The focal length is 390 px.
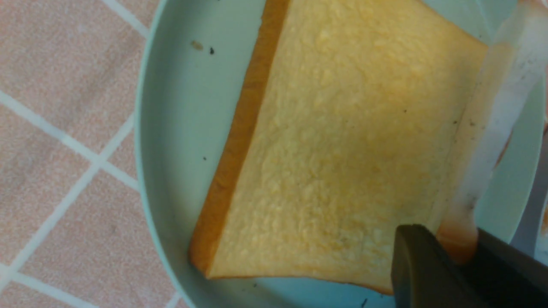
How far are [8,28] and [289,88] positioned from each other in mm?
83

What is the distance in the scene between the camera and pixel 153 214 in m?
0.117

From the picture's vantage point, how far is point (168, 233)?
0.405ft

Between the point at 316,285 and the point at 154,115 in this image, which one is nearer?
the point at 154,115

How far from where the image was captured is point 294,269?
5.37 inches

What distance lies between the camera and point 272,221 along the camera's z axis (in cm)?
13.1

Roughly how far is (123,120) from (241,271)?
63 millimetres

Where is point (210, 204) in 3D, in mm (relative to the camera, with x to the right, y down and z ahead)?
(-24, 15, 129)

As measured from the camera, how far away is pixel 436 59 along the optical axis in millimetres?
148

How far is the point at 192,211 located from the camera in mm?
136

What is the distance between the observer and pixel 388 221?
147mm

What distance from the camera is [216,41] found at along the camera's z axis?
13.5cm

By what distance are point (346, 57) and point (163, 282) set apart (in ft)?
0.336

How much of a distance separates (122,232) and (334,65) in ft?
0.299

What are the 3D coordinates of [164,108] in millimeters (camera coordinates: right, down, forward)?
(-39, -17, 127)

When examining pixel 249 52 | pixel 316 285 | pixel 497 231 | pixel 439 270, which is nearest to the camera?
pixel 439 270

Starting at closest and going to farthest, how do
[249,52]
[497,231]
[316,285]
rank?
[249,52] → [316,285] → [497,231]

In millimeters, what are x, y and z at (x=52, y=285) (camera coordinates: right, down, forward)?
(-72, 39, 123)

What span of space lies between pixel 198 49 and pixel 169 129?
0.096 feet

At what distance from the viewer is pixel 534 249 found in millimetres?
238

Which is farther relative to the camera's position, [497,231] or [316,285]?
[497,231]

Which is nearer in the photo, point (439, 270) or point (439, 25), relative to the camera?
point (439, 270)

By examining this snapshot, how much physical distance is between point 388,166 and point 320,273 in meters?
0.047
